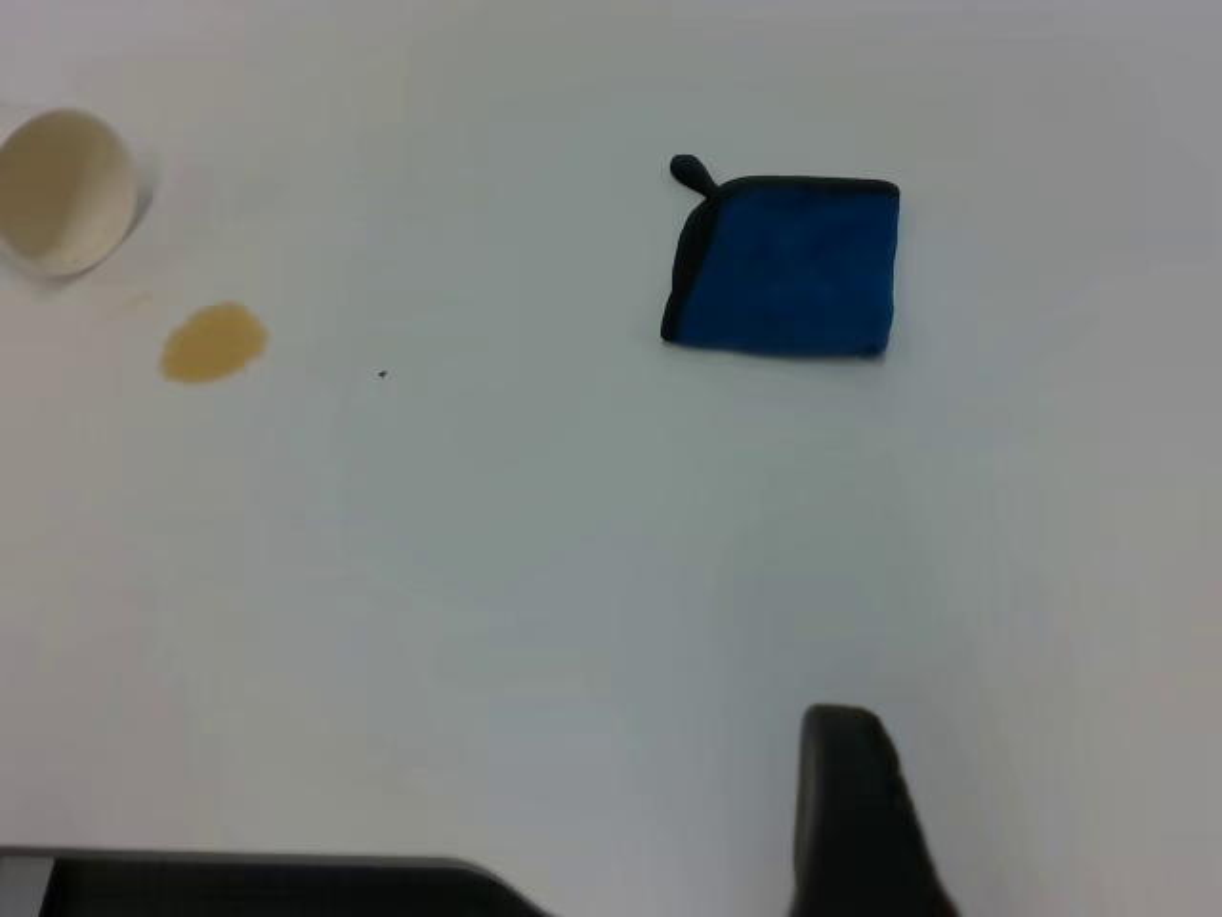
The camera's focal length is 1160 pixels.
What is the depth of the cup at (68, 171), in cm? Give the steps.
Physical span ≈ 8.9 cm
Endpoints: (68, 109), (68, 274)
Span in pixels = 274 − 109 = 165 px
Distance from the camera = focal length × physical span / span in pixels = 1160 × 8.9 / 165 = 62.6 cm
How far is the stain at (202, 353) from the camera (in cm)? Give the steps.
Physical span ≈ 5.4 cm
Endpoints: (170, 379), (251, 315)
Span in pixels = √((251 − 170)² + (379 − 315)²) = 103 px
Distance from the camera = focal length × physical span / span in pixels = 1160 × 5.4 / 103 = 60.8 cm
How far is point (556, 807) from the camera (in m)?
0.47
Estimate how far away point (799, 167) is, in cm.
65.7
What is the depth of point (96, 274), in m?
0.65
